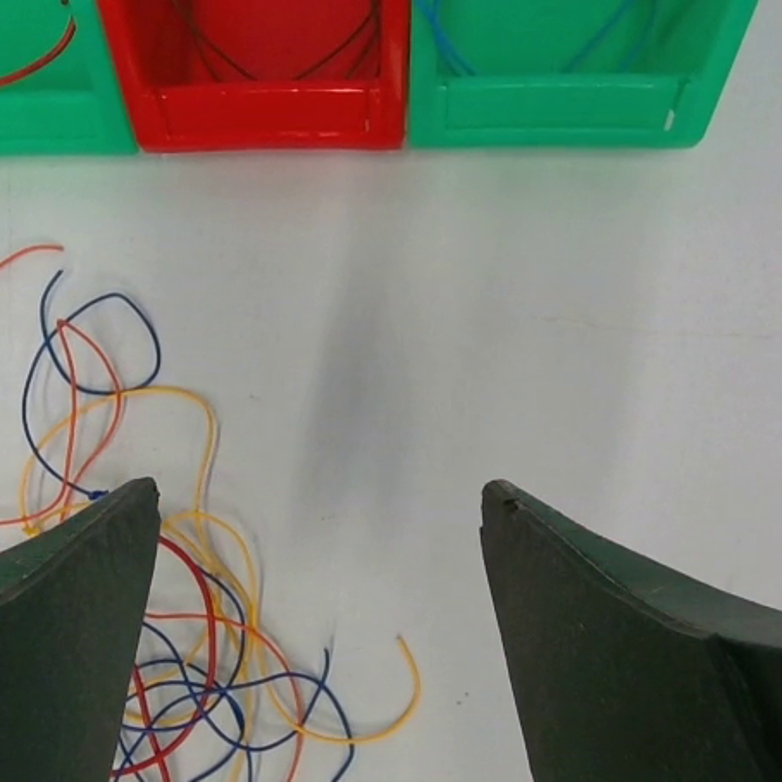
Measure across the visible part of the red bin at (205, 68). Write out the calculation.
Physical span ~ 12.1 cm
Edge pixels: (119, 75), (407, 75)
Span in the image = 407 - 119 = 288 px
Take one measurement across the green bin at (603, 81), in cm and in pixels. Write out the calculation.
Physical span ~ 12.0 cm
Edge pixels: (412, 73), (727, 73)
Span in the image = 727 - 412 = 315 px
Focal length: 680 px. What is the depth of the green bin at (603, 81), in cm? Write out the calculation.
Distance = focal length * physical span / span in the image = 680 * 12.0 / 315 = 25.9 cm
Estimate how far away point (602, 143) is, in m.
0.281
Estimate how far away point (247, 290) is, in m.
0.323
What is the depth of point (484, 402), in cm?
30.5
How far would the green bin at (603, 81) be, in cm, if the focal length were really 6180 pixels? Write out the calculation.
Distance = focal length * physical span / span in the image = 6180 * 12.0 / 315 = 235.4 cm
